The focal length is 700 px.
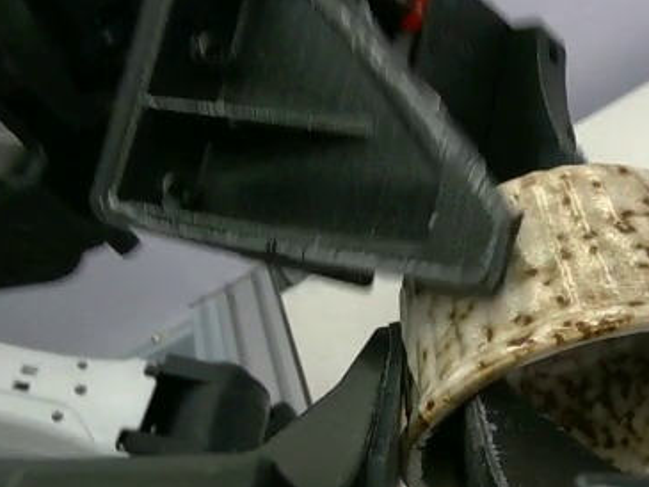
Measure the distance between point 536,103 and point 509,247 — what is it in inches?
4.80

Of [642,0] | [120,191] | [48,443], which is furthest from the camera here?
[642,0]

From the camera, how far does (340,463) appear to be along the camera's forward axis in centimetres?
8.2

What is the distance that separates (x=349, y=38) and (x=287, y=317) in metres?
0.56

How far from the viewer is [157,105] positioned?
0.14 metres

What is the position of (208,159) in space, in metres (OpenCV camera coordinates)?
(-0.023, -0.017, 0.147)

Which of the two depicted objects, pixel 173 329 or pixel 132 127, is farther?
pixel 173 329

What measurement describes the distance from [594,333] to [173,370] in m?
0.36

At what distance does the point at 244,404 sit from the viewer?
1.402ft

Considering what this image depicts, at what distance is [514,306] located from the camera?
0.301 ft

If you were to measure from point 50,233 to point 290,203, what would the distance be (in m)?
0.17

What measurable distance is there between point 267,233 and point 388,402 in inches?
1.44

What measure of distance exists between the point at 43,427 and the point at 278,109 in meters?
0.32

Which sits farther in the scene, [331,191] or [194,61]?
[194,61]

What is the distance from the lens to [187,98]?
14.5cm

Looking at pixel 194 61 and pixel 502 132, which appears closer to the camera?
pixel 194 61

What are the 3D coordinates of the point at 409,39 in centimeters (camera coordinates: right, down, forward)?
(2.5, -5.9, 20.1)

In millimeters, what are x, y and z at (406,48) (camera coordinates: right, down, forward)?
(24, -56, 200)

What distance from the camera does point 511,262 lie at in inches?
3.81

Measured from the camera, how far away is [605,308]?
0.279 ft

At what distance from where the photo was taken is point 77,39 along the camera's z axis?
0.23 metres

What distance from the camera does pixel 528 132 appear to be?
0.21 metres

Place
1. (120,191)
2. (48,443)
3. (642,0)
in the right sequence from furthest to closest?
(642,0) > (48,443) > (120,191)
